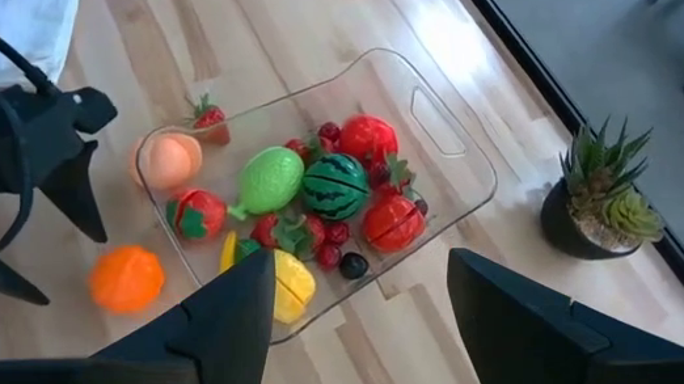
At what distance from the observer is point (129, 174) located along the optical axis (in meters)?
0.379

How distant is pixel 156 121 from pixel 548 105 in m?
0.501

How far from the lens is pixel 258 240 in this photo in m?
0.361

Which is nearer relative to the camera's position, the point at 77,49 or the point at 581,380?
the point at 581,380

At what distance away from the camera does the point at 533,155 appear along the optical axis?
0.541m

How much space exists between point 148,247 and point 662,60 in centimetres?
281.4

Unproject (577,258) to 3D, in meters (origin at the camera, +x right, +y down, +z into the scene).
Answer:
(0.268, 0.076, 0.488)

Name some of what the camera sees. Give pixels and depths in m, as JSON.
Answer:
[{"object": "striped dark green fruit", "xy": [337, 185], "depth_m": 0.374}, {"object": "tupperware", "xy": [440, 123], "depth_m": 0.518}, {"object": "lime green fruit", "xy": [269, 178], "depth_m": 0.368}]

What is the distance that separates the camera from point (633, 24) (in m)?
2.395

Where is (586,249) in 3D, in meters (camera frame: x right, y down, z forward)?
(0.253, 0.060, 0.443)

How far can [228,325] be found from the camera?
0.223 ft

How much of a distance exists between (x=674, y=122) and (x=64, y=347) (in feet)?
8.619

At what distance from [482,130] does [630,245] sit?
202 millimetres

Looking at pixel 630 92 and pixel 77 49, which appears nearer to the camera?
pixel 77 49

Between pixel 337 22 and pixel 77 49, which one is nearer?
pixel 77 49

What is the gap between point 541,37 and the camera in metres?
2.121

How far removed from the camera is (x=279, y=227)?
361mm

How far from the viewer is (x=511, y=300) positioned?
0.254 ft
